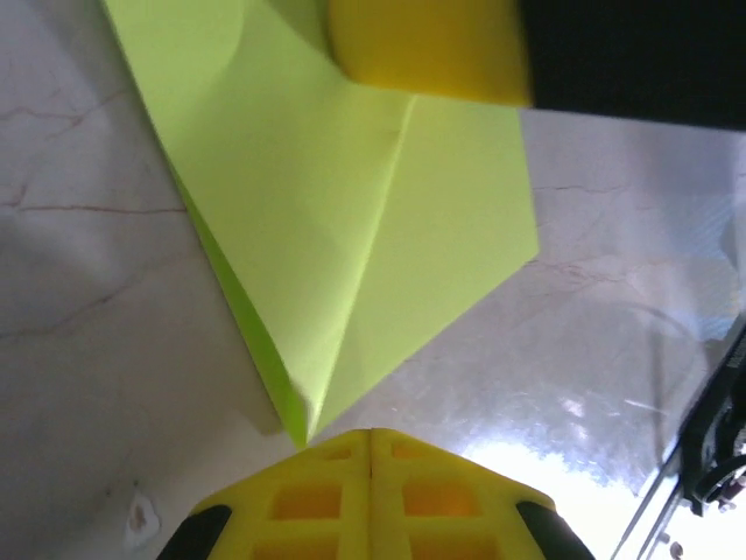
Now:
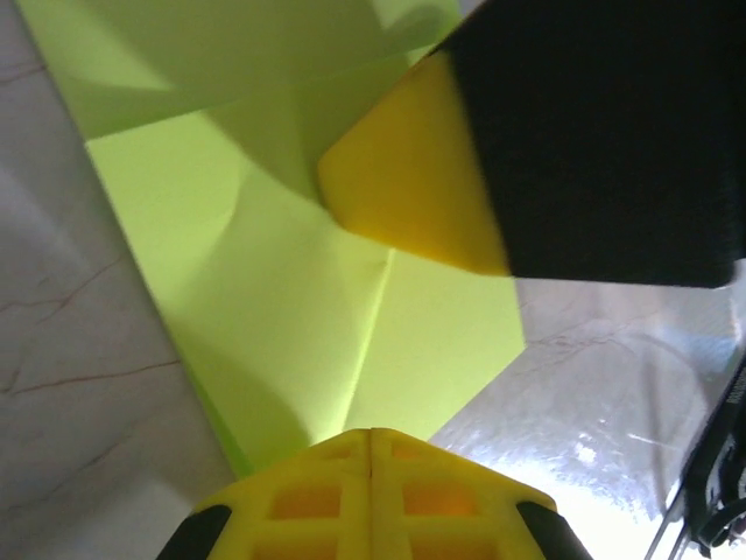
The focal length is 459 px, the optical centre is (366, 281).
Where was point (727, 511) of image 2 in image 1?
[721, 468]
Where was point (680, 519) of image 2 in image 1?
[674, 476]
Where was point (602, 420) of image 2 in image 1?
[609, 360]
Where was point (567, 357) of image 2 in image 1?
[579, 289]
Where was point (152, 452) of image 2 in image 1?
[162, 302]
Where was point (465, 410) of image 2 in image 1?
[478, 322]
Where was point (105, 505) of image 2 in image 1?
[113, 349]
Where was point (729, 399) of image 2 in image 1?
[728, 364]
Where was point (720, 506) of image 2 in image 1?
[715, 465]
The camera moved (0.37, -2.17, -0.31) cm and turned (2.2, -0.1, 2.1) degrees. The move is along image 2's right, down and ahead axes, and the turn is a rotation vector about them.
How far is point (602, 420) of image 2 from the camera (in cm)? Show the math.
Match in image 1: (609, 360)
Lens distortion: small
With the camera's turn undone = (609, 360) rotated by (-2.2, 0.1, -2.1) degrees = (615, 369)
Parallax in y = 369 - 420 = -51 px
Pixels from centre = 369 - 281 = 88 px
Depth = (focal length * move down - pixels from centre * move ahead) / parallax = (459 * (-2.17) - 88 * (-0.31)) / (-51) = (-996.03 - (-27.28)) / (-51) = -968.75 / (-51) = 19.0 cm
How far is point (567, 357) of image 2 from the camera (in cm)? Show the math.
Match in image 1: (579, 289)
Lens distortion: small
With the camera's turn undone = (579, 289) rotated by (-2.2, 0.1, -2.1) degrees = (581, 299)
Parallax in y = 299 - 357 = -58 px
Pixels from centre = 299 - 281 = 18 px
Depth = (focal length * move down - pixels from centre * move ahead) / parallax = (459 * (-2.17) - 18 * (-0.31)) / (-58) = (-996.03 - (-5.58)) / (-58) = -990.45 / (-58) = 17.1 cm
